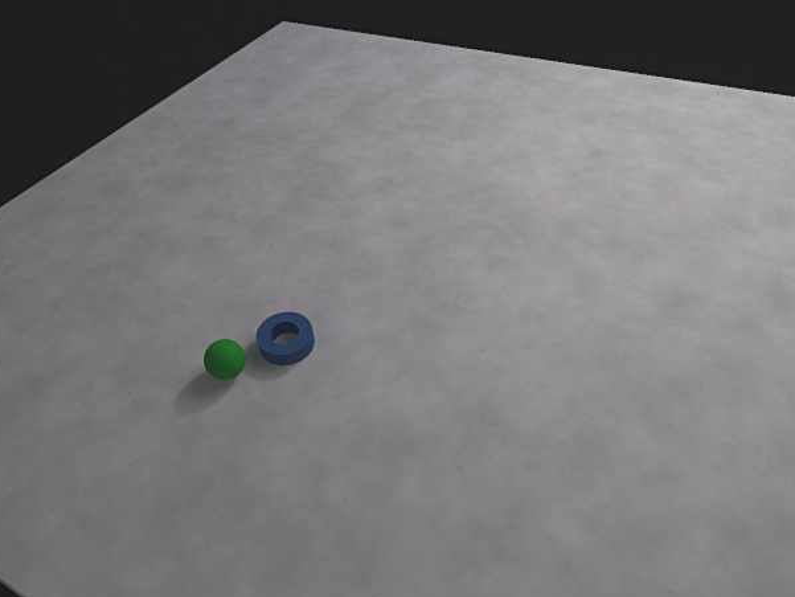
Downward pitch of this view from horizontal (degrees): 46
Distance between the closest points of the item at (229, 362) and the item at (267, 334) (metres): 0.016
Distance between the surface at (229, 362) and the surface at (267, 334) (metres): 0.059
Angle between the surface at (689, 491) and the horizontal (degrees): 0
